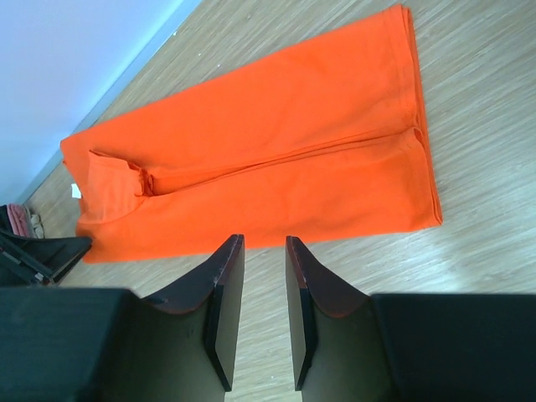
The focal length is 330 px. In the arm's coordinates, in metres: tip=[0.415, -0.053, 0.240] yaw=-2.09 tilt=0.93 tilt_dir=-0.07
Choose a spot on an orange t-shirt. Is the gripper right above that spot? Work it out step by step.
Orange t-shirt: at (304, 144)
Spot straight below the gripper: (373, 207)
Error right in the picture ≈ -0.075 m
Error up in the picture ≈ 0.067 m
Picture right, in the arm's axes = (cos(yaw), sin(yaw)) = (cos(-2.09), sin(-2.09)) = (-0.496, -0.868)
Picture up, in the arm's axes = (-sin(yaw), cos(yaw)) = (0.868, -0.496)
Move = error right * picture right + error up * picture up = -0.075 * (-0.496, -0.868) + 0.067 * (0.868, -0.496) = (0.095, 0.032) m
Goal = tip + move = (0.415, -0.053) + (0.095, 0.032) = (0.510, -0.021) m
Distance to move = sqrt(0.095^2 + 0.032^2) = 0.100 m
Lined up (within 0.02 m)? 0.100 >= 0.02, so no
